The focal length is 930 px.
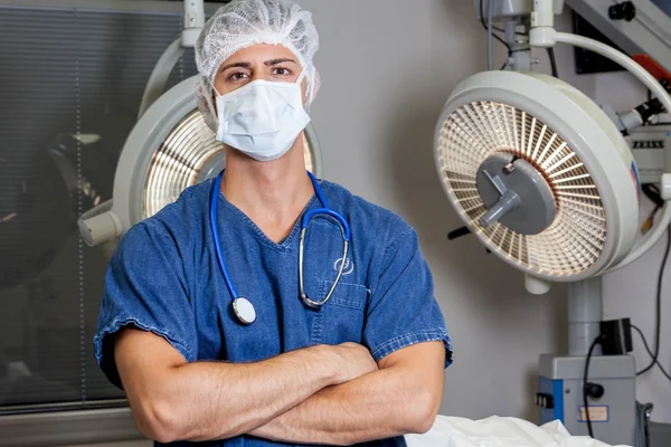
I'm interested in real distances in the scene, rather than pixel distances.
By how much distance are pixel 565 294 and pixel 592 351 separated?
55 cm

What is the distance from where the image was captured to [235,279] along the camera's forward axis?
1484mm

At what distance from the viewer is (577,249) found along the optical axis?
2.12 meters

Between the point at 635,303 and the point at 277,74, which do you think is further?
the point at 635,303

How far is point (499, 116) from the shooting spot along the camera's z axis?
211 cm

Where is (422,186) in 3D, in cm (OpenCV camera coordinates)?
(27, -12, 290)

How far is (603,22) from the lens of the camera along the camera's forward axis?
2.55m

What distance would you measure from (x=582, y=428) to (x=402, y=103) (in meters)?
1.11

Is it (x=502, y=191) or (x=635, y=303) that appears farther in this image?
(x=635, y=303)

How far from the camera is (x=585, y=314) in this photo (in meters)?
2.45

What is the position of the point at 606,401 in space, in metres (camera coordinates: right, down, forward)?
(0.71, 0.46, 2.42)

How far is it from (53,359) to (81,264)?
11.6 inches

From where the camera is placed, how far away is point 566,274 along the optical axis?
7.09 feet

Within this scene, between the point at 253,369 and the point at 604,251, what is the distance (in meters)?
1.01

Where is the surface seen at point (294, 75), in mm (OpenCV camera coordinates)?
(-70, -254, 1590)

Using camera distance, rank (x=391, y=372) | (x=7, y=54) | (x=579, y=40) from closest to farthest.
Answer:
(x=391, y=372) < (x=579, y=40) < (x=7, y=54)

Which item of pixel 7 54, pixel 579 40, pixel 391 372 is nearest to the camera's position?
pixel 391 372

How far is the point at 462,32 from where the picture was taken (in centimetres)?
293

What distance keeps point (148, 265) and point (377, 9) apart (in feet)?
5.46

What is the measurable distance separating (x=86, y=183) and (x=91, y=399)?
2.13 ft

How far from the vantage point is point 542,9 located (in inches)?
84.5

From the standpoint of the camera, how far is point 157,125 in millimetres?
2004
